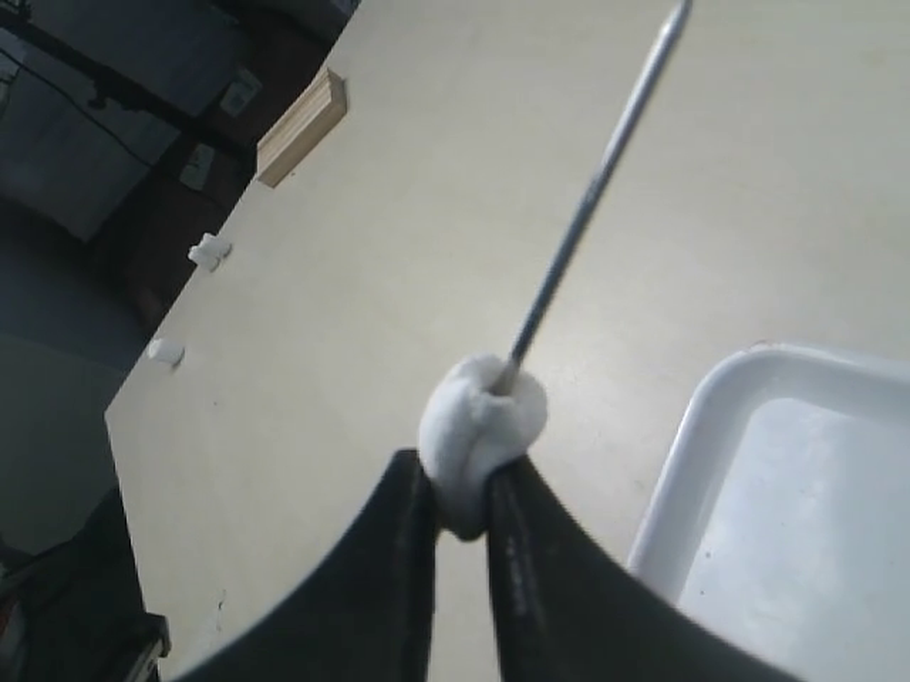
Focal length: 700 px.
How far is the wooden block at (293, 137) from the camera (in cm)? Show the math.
Physical size ≈ 12.0 cm
Endpoints: (257, 180), (342, 80)
Size in pixels = sqrt((342 - 257)^2 + (180 - 80)^2) = 131 px
Depth = focal length * physical size / size in pixels = 700 * 12.0 / 131 = 64.1 cm
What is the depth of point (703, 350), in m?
0.279
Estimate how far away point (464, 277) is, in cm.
40.5
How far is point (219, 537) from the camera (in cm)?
47.0
